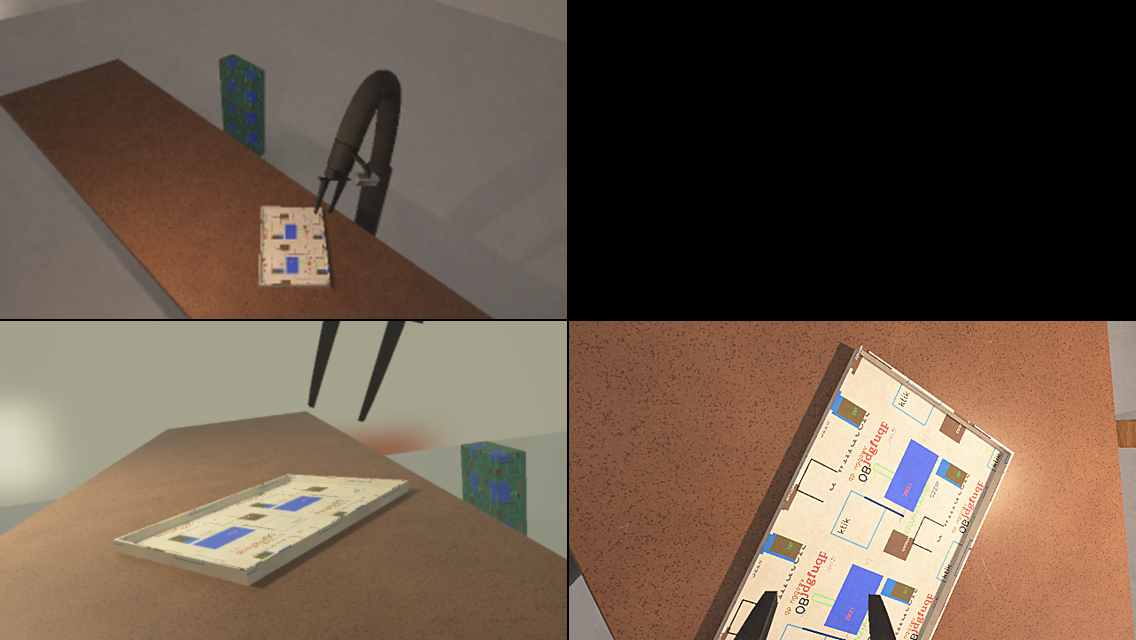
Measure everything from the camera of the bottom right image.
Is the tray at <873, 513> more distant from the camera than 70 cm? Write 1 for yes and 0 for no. 0
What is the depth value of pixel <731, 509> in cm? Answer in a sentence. Relative to the camera, pixel <731, 509> sits at a depth of 24.8 cm.
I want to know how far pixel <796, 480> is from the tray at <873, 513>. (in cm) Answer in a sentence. The estimated distance from the tray at <873, 513> to pixel <796, 480> is 7.6 cm.
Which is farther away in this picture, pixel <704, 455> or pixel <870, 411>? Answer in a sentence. Of pixel <704, 455> and pixel <870, 411>, the more distant from the viewpoint is pixel <870, 411>.
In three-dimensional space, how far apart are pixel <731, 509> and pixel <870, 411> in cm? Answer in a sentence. The distance of pixel <731, 509> from pixel <870, 411> is about 13.2 cm.
